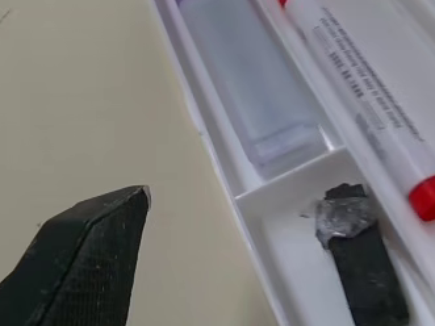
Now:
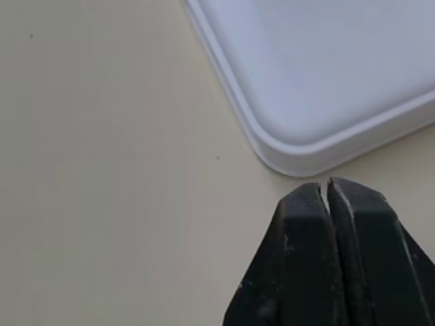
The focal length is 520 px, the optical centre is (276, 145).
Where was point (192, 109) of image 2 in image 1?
[229, 311]
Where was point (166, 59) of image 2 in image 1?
[197, 244]
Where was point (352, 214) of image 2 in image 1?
on the gripper
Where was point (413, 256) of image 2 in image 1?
on the gripper
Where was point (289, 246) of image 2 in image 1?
on the gripper
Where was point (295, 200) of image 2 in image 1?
on the gripper
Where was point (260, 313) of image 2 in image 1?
on the gripper
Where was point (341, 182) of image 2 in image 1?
on the gripper
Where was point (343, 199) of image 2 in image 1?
on the gripper
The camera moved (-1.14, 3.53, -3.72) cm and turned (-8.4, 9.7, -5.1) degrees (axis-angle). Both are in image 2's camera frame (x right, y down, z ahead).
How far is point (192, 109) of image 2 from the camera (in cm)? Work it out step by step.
Match in image 1: (229, 311)
Lens distortion: small
With the camera's turn undone = (229, 311) rotated by (8.4, -9.7, 5.1) degrees = (130, 225)
Disparity in y = 225 − 109 = 116 px
Pixels from centre = 225 − 145 = 80 px
Depth = (focal length × move down − pixels from centre × move ahead) / disparity = (520 × 3.53 − 80 × (-3.72)) / 116 = (1835.6 − (-297.6)) / 116 = 2133.2 / 116 = 18.4 cm
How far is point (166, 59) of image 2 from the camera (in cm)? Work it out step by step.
Match in image 1: (197, 244)
Lens distortion: small
With the camera's turn undone = (197, 244) rotated by (8.4, -9.7, 5.1) degrees = (100, 157)
Disparity in y = 157 − 59 = 98 px
Pixels from centre = 157 − 145 = 12 px
Depth = (focal length × move down − pixels from centre × move ahead) / disparity = (520 × 3.53 − 12 × (-3.72)) / 98 = (1835.6 − (-44.64)) / 98 = 1880.24 / 98 = 19.2 cm
